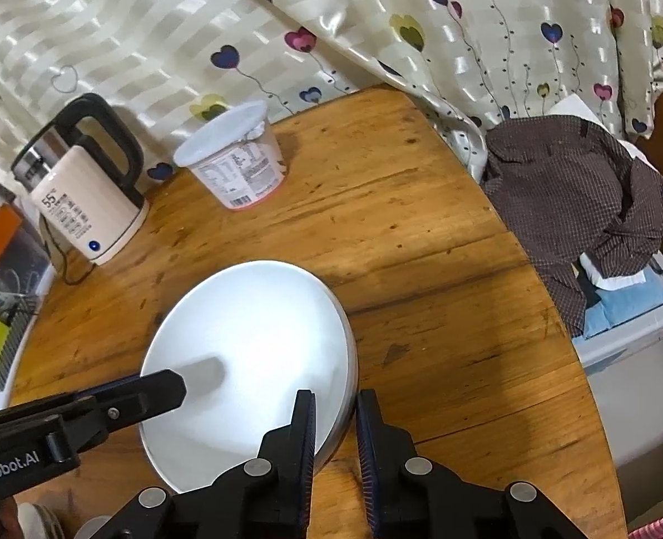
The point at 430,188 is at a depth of 28.4 centimeters.
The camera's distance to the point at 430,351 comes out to 19.2 centimeters.
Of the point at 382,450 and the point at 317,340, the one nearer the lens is the point at 382,450.
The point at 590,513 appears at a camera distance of 9.8 centimeters.
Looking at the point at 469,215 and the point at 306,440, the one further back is the point at 469,215.
